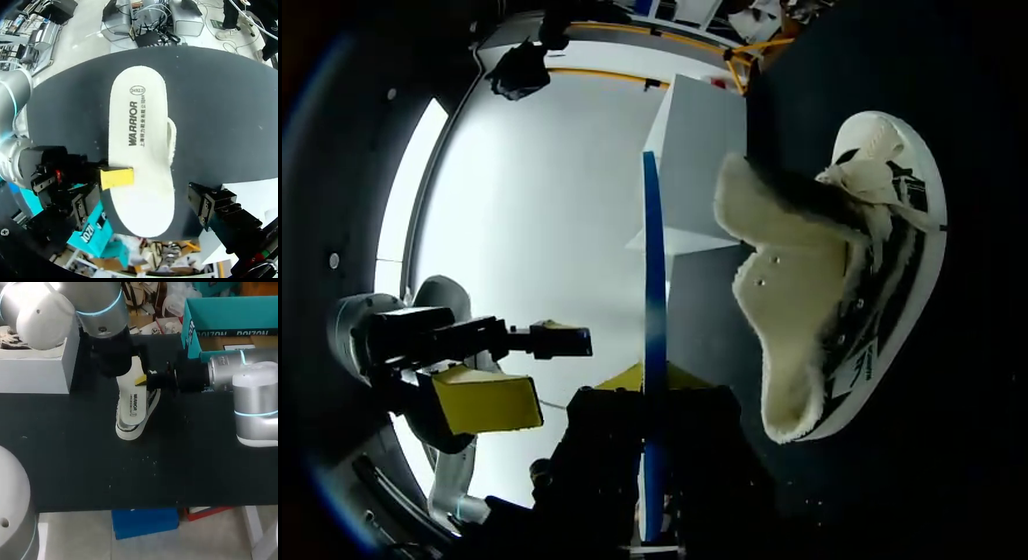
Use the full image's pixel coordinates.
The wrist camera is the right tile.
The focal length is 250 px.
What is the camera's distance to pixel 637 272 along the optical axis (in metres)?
1.557

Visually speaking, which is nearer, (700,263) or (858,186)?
(858,186)

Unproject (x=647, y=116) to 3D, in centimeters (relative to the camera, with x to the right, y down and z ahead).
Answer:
(-7.1, -119.5, 156.1)

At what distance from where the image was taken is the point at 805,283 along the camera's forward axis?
0.463ft

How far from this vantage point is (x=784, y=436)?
0.143 m

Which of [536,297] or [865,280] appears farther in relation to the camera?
[536,297]

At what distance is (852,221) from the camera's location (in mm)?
86

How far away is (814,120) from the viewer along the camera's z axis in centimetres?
19.3

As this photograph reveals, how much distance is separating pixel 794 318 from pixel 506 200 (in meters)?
1.714

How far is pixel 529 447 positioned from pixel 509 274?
1276 millimetres

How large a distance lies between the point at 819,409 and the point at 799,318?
65 millimetres

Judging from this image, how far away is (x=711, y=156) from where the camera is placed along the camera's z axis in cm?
34.0

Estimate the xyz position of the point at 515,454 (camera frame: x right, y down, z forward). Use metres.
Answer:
(-1.070, 1.341, 1.274)

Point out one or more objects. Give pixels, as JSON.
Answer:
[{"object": "shoe", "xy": [877, 291]}]

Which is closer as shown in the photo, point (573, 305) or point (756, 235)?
point (756, 235)

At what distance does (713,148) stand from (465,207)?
5.672 ft

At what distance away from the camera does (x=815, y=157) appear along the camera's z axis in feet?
0.656

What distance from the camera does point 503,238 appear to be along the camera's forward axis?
136.0 centimetres
